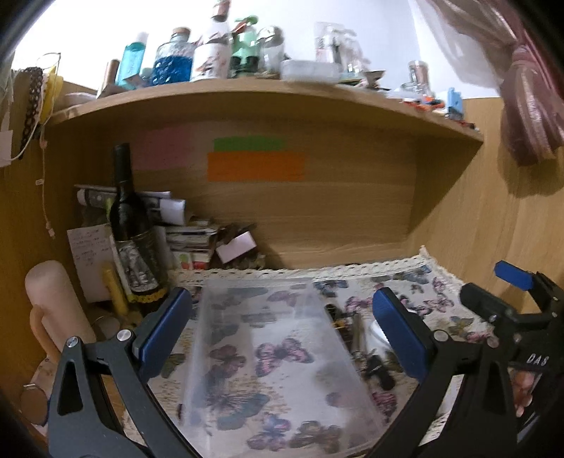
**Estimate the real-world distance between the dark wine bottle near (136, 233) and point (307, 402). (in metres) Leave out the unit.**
0.316

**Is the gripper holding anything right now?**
No, its fingers are open and don't appear to be holding anything.

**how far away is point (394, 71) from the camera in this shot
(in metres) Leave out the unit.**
0.414

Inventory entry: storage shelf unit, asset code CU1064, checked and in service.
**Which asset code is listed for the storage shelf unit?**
CU1064

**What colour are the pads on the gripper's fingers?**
Blue and black

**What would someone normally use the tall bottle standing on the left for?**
It is normally used to store and pour a drink such as wine.

